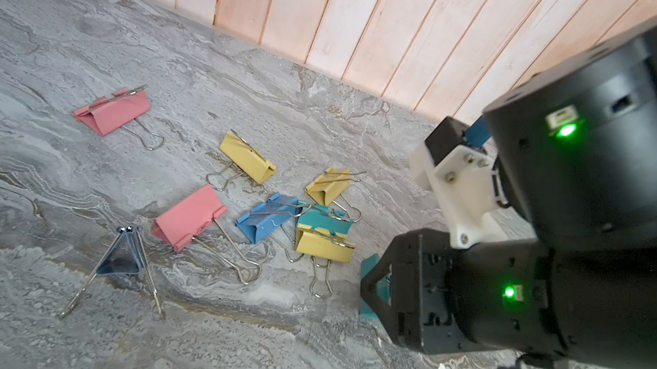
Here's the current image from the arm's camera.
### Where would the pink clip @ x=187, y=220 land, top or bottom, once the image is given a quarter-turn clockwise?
top

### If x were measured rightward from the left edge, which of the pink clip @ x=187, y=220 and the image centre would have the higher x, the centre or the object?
the centre

